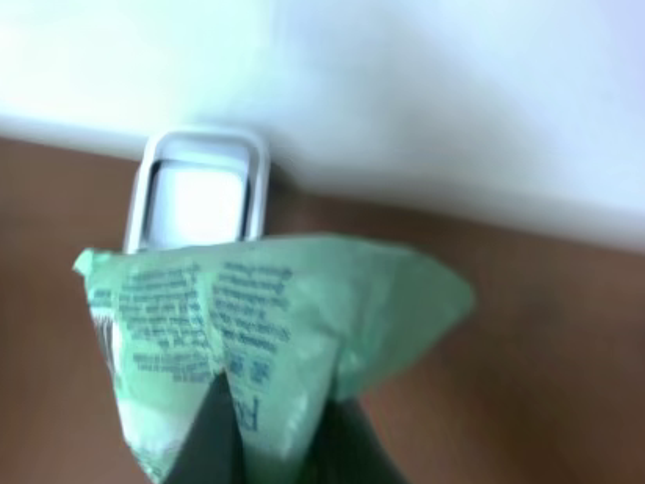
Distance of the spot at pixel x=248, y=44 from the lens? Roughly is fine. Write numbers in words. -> thirty-two centimetres
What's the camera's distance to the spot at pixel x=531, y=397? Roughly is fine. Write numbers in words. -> thirty-eight centimetres
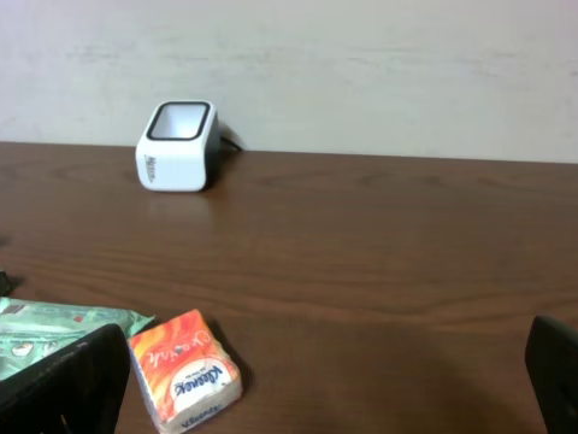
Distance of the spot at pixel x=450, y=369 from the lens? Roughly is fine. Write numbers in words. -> twenty-seven centimetres
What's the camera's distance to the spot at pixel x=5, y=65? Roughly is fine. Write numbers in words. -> sixty-four centimetres
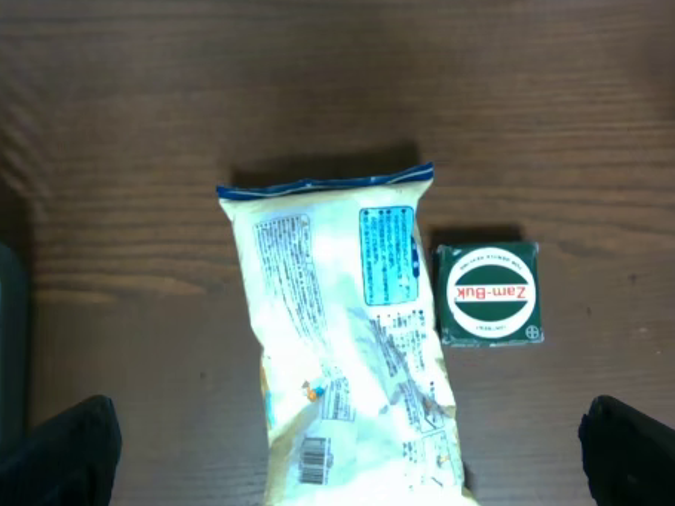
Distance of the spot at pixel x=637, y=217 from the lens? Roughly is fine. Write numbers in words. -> thirty-two centimetres
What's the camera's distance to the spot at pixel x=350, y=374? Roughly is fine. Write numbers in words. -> twenty-eight centimetres
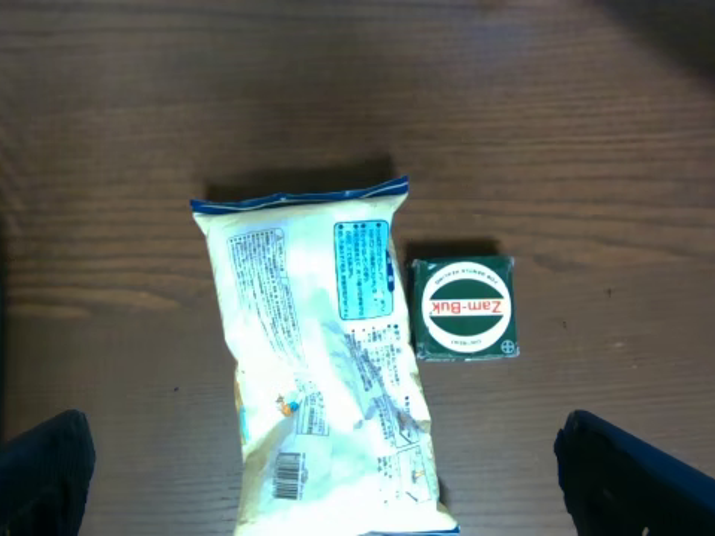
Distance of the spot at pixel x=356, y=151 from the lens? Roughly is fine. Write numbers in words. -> thirty-three centimetres
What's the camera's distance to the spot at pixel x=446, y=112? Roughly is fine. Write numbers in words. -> thirty-four centimetres
